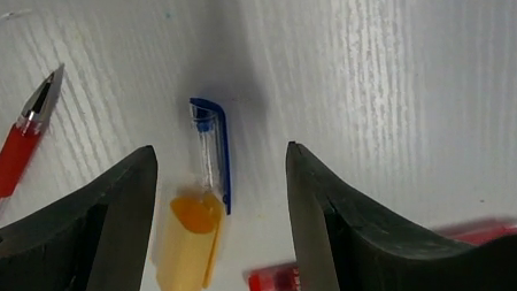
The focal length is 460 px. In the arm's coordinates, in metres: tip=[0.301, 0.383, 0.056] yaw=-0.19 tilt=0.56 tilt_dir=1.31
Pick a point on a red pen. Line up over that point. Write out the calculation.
Red pen: at (29, 129)
Going straight down, the gripper lands at: (220, 129)
Offset right in the picture ≈ -0.069 m
Offset up in the picture ≈ 0.003 m
Picture right, in the arm's axes = (cos(yaw), sin(yaw)) = (cos(-0.19), sin(-0.19)) = (0.982, -0.189)
Picture up, in the arm's axes = (-sin(yaw), cos(yaw)) = (0.189, 0.982)
Move = offset right × picture right + offset up × picture up = -0.069 × (0.982, -0.189) + 0.003 × (0.189, 0.982) = (-0.067, 0.016) m
New position = tip + move = (0.301, 0.383) + (-0.067, 0.016) = (0.234, 0.399) m
Distance to move = √((-0.067)² + 0.016²) = 0.069 m
Lined up before moving (within 0.02 m)? 0.069 ≥ 0.02, so no
